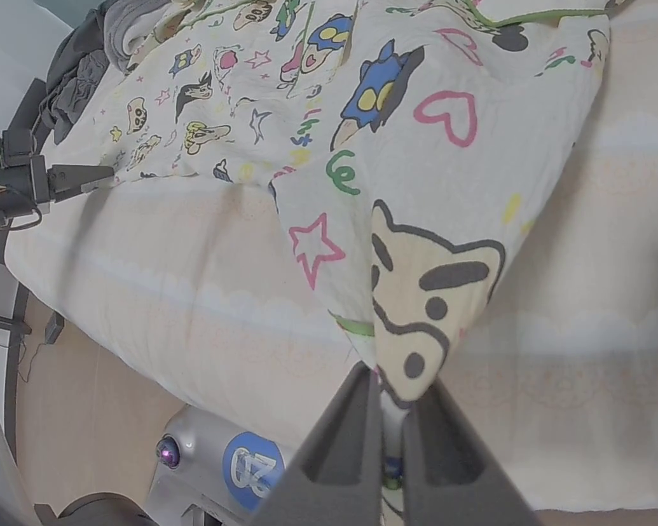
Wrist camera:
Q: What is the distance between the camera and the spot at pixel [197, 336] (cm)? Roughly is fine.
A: 20
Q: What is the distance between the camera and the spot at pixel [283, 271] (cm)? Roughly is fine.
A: 17
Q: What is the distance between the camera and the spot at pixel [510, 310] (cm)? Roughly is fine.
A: 11
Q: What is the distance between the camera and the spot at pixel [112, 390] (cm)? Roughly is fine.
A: 109
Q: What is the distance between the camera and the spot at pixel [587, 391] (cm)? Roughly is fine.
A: 9
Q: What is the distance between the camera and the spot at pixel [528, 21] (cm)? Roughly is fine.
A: 10
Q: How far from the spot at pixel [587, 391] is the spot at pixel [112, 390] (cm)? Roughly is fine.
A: 139
